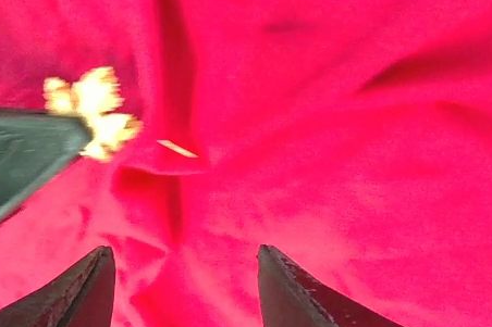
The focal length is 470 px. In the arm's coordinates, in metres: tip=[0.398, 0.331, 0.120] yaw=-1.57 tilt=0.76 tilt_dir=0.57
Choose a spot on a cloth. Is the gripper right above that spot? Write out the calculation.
Cloth: pixel (389, 72)
Going straight down, the gripper lands at: (285, 183)
Gap right in the picture ≈ 0.046 m
Gap up in the picture ≈ 0.056 m
Picture right, in the arm's axes = (cos(yaw), sin(yaw)) = (cos(-1.57), sin(-1.57)) = (0.001, -1.000)
Picture up, in the arm's axes = (-sin(yaw), cos(yaw)) = (1.000, 0.001)
Move = gap right × picture right + gap up × picture up = 0.046 × (0.001, -1.000) + 0.056 × (1.000, 0.001) = (0.056, -0.046) m
Target = tip + move = (0.398, 0.331) + (0.056, -0.046) = (0.454, 0.285) m
Length of the move = √(0.056² + (-0.046)²) = 0.072 m
Lined up (within 0.02 m)? 0.072 ≥ 0.02, so no
